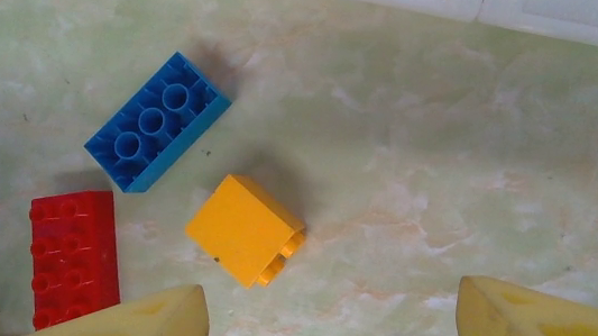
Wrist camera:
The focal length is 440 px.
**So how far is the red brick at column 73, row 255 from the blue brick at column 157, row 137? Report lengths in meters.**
~0.068m

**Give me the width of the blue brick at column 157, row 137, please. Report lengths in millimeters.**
~37mm

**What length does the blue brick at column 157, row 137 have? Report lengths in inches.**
~2.6in

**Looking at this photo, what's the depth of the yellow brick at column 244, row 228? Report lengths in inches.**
~7.3in

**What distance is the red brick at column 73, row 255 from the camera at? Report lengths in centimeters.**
~20.5cm

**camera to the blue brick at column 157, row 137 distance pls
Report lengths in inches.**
~8.2in

